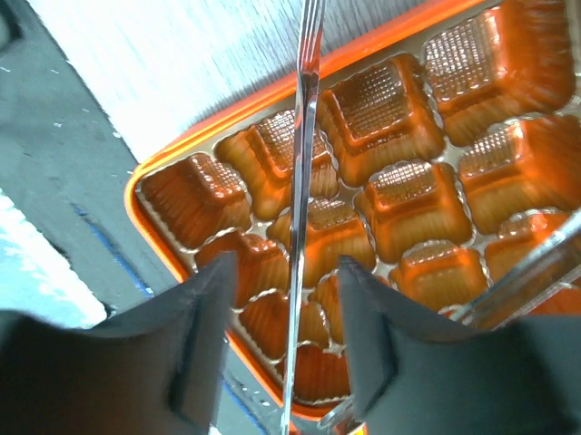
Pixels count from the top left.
[request] Is pixel (x=214, y=292) farther from the camera than pixel (x=484, y=324)?
(A) Yes (B) No
[reply] B
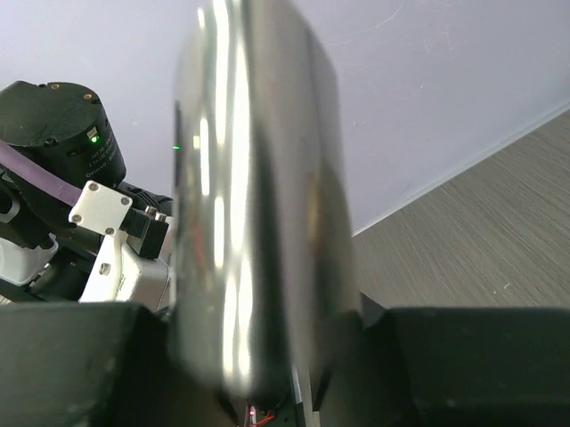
[request] Is pixel (x=437, y=258) farther from the camera than pixel (x=366, y=202)?
(A) No (B) Yes
[reply] A
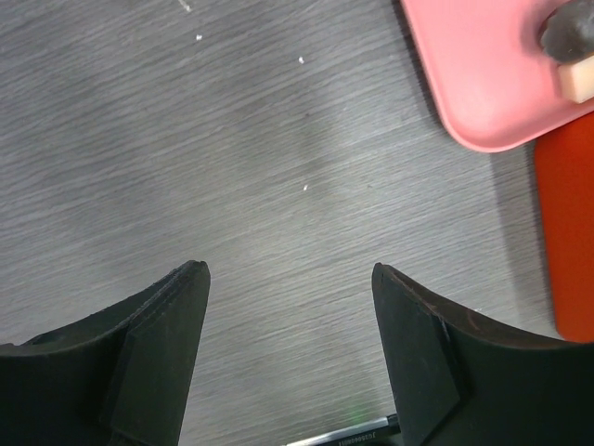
[request] Is pixel (x=77, y=120) farther from the camera than pixel (x=396, y=277)?
(A) Yes (B) No
[reply] A
